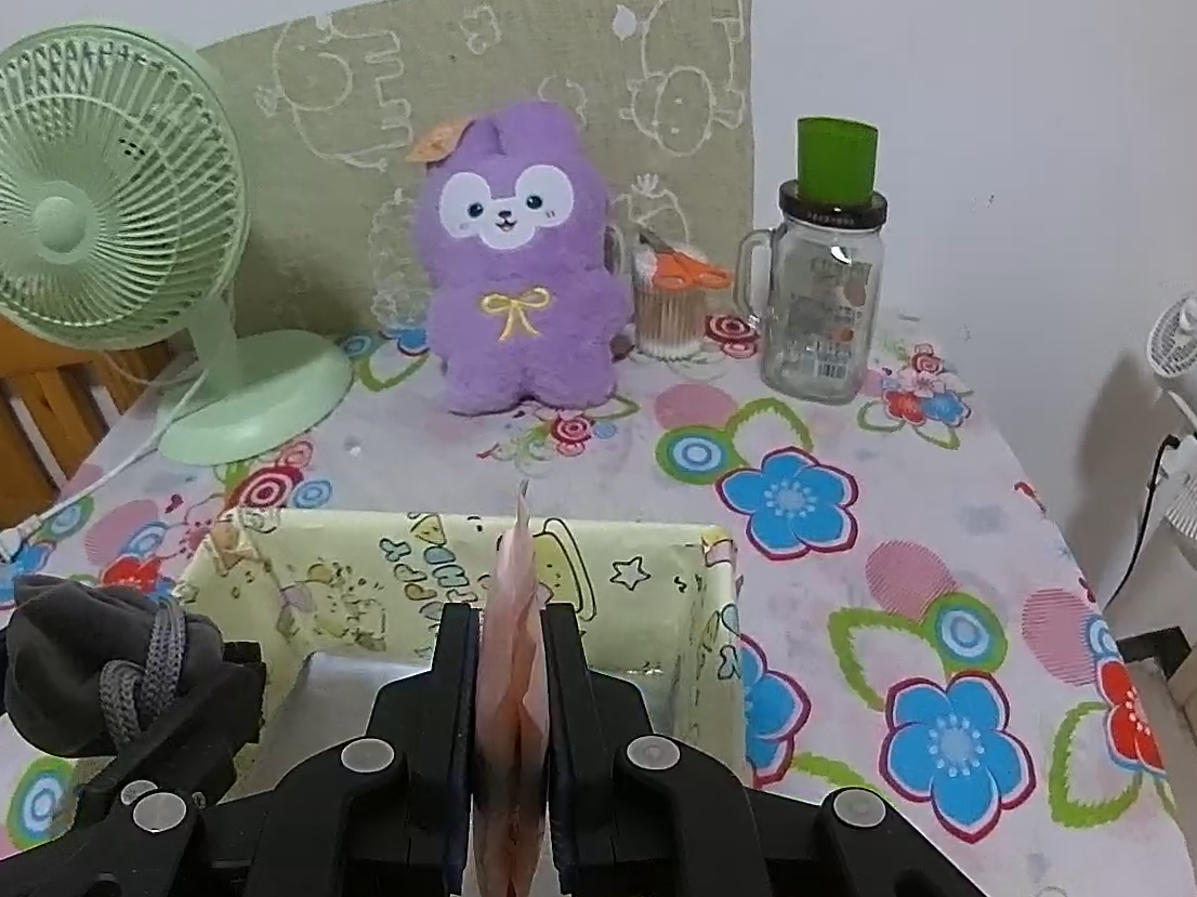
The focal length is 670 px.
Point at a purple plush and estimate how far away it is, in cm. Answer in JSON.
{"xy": [529, 308], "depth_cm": 42.4}
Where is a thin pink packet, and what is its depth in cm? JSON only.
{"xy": [511, 704], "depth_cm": 9.0}
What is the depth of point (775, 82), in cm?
41.9
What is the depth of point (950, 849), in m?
0.187
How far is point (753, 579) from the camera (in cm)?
32.0
